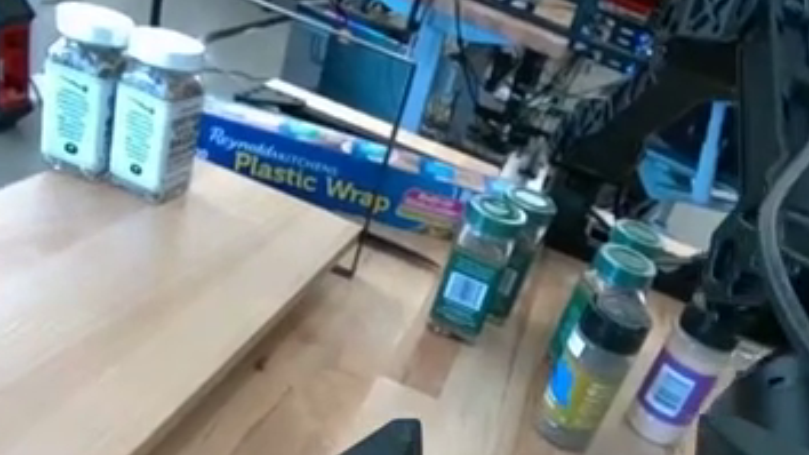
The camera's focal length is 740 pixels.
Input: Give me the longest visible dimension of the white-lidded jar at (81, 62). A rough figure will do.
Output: 110 millimeters
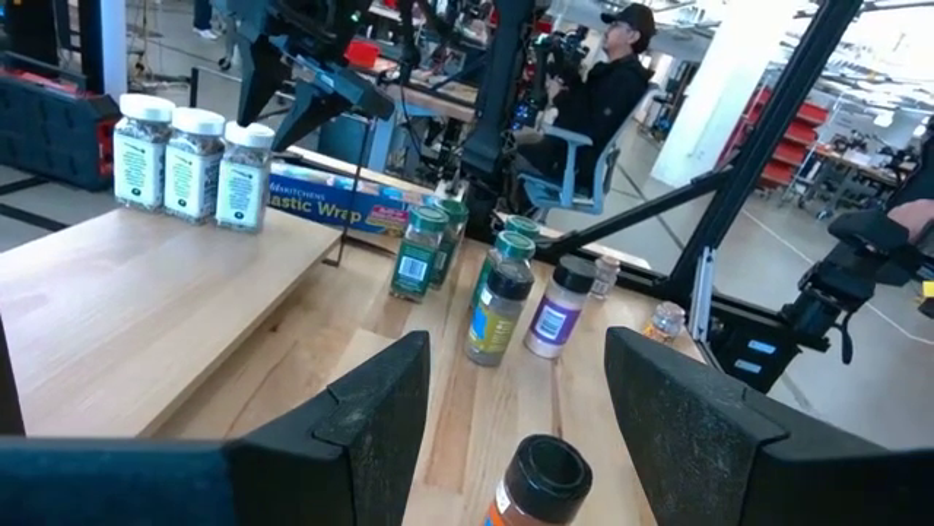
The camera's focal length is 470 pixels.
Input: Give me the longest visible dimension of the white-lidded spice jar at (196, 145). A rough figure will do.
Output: 110 millimeters
